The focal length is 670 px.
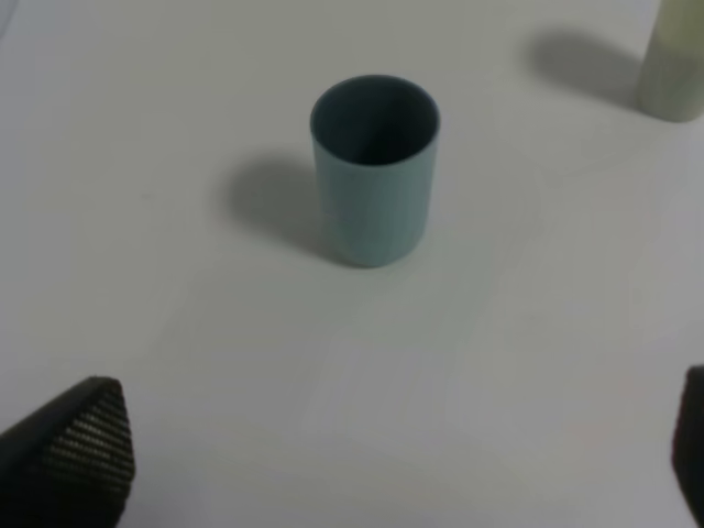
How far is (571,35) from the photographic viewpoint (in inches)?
19.48

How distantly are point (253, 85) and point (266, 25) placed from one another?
2.59 inches

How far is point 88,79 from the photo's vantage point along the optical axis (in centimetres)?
48.3

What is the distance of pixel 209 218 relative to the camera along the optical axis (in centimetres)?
41.0

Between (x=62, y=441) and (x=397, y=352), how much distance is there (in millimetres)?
265

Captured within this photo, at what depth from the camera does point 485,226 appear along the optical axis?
40.1 centimetres

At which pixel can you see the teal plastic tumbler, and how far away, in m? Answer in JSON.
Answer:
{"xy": [374, 172], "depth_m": 0.304}

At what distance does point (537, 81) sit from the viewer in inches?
18.45

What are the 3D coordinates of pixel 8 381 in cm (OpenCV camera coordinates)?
(-18.4, 5.9, 35.5)

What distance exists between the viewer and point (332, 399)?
1.126 feet

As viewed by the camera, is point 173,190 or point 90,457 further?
point 173,190

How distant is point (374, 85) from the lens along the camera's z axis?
333mm

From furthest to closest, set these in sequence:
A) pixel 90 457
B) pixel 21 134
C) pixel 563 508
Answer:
pixel 21 134 → pixel 563 508 → pixel 90 457

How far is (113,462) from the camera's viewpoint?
11.8cm

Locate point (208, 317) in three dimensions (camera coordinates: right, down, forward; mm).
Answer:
(-83, 27, 373)

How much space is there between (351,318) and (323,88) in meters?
0.184

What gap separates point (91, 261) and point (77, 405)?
310 mm
